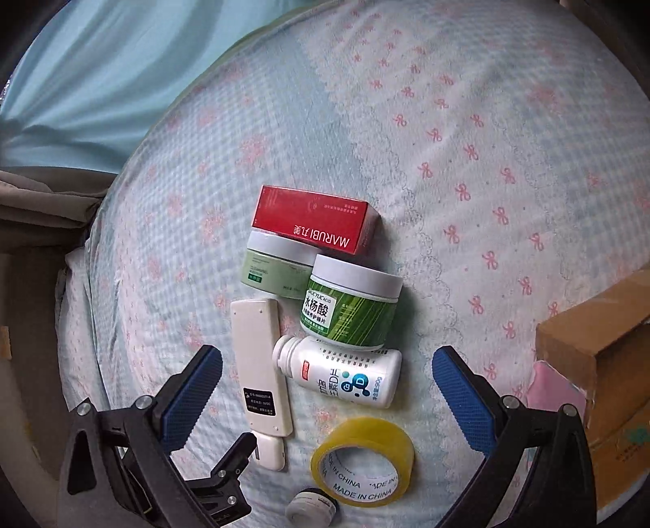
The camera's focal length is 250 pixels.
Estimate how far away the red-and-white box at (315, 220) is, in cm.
20.1
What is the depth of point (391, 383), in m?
0.162
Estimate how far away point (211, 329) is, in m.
0.288
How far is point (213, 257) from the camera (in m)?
0.287
